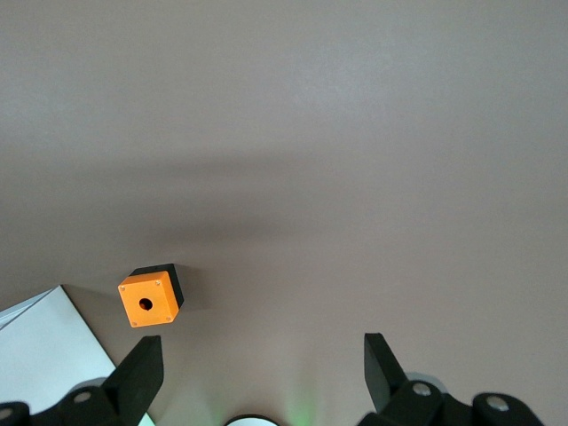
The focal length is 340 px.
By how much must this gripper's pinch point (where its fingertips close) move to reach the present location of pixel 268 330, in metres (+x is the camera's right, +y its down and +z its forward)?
(-0.021, 0.154, 0.466)

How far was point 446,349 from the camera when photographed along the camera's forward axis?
2.083 ft

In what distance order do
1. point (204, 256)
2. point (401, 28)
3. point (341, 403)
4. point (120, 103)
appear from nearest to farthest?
point (401, 28) < point (120, 103) < point (204, 256) < point (341, 403)

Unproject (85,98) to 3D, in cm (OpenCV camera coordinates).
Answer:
(-30.5, -17.7, 51.9)

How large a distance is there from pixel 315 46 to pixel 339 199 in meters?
0.231

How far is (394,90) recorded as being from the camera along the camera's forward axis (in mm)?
507

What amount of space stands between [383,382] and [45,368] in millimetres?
583

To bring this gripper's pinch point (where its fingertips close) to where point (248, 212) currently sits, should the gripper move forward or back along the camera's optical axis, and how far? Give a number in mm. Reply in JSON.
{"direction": "forward", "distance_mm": 402}

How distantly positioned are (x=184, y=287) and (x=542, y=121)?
638 millimetres

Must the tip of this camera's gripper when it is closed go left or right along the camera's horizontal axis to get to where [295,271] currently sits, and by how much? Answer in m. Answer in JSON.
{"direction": "right", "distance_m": 0.028}

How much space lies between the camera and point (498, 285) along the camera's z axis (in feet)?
1.954

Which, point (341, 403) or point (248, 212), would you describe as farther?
point (341, 403)

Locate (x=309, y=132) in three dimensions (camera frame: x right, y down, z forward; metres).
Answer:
(0.036, -0.125, 0.527)

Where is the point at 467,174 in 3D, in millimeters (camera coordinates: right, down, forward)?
(287, -63, 541)

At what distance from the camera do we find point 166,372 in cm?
66.2

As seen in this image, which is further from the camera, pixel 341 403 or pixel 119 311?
pixel 341 403

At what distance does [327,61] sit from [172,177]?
11.74 inches

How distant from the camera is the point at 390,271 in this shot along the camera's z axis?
0.592 metres

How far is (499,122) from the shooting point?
518 millimetres

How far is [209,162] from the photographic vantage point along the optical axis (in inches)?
21.40

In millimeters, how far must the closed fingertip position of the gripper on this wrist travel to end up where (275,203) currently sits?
405

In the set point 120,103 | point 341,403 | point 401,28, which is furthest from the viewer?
point 341,403

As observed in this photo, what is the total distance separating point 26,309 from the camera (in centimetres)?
52.7

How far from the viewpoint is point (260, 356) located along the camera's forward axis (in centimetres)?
64.7

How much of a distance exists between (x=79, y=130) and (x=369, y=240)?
0.498m

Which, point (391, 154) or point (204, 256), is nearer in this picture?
point (391, 154)

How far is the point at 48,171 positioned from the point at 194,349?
399mm
